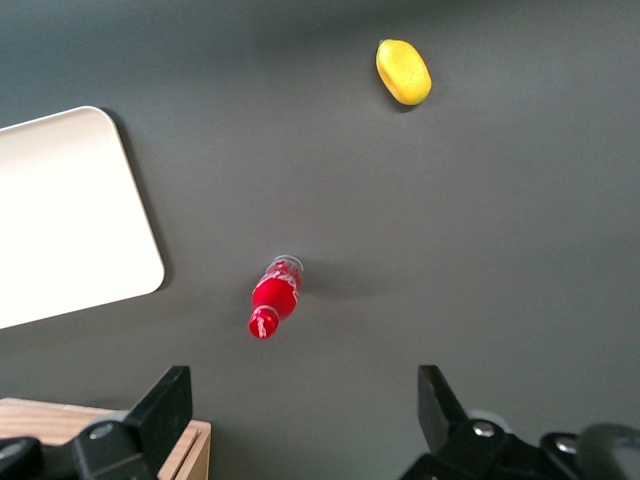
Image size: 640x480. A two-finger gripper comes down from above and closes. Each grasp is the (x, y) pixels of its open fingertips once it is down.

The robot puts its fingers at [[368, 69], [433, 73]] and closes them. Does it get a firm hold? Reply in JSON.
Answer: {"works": true}

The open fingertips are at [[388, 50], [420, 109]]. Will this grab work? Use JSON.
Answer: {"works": false, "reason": "finger_hits_object"}

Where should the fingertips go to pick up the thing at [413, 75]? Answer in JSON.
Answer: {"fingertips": [[376, 90], [425, 57]]}

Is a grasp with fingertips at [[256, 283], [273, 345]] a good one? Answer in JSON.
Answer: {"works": true}

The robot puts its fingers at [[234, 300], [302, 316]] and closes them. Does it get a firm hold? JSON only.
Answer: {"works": true}

